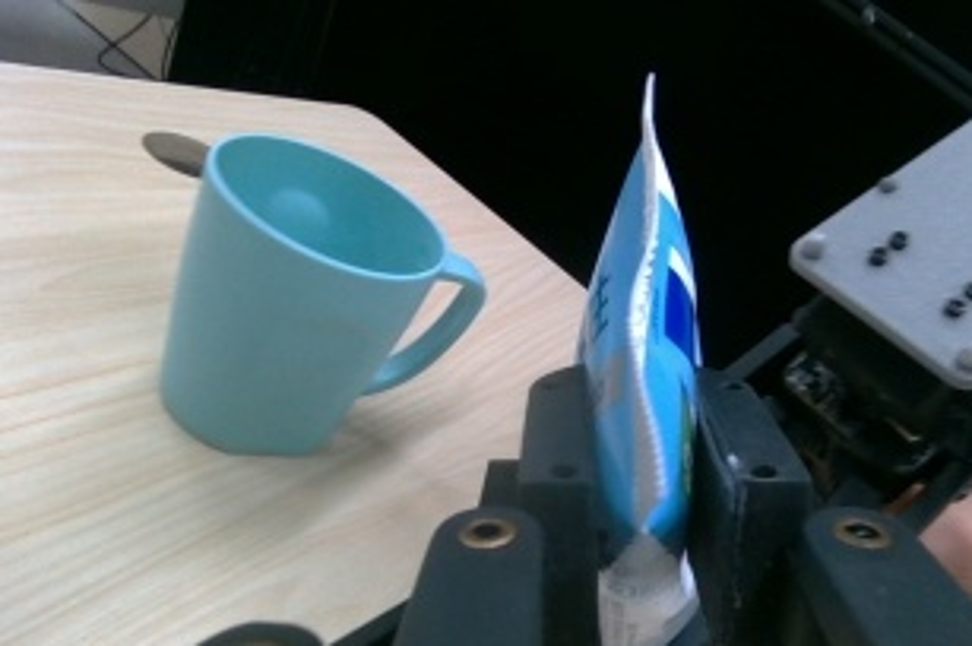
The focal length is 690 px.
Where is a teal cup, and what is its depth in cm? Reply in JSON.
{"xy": [321, 258], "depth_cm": 21.7}
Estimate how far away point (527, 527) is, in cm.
7.0
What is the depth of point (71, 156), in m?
0.348
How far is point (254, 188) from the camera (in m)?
0.269
